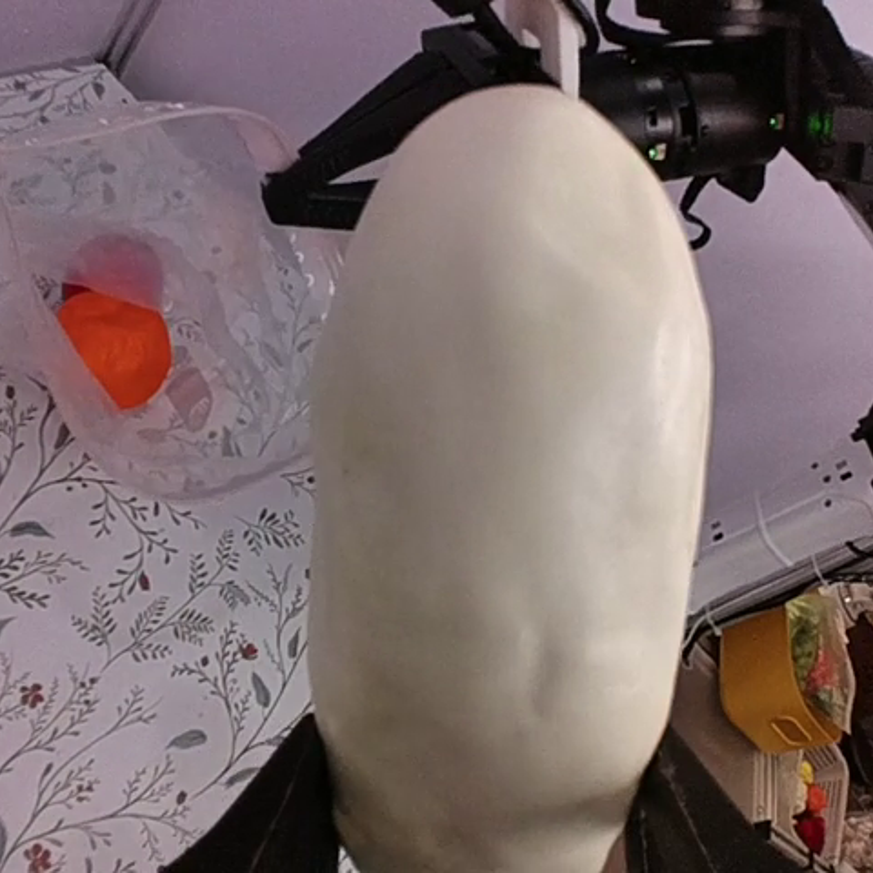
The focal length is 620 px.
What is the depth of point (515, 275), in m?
0.058
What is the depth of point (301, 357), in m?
0.533
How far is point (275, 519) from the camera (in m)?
0.429
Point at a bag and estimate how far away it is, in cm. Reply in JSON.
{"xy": [190, 226], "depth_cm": 50.9}
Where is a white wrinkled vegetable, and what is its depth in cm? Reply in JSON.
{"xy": [513, 362], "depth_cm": 5.9}
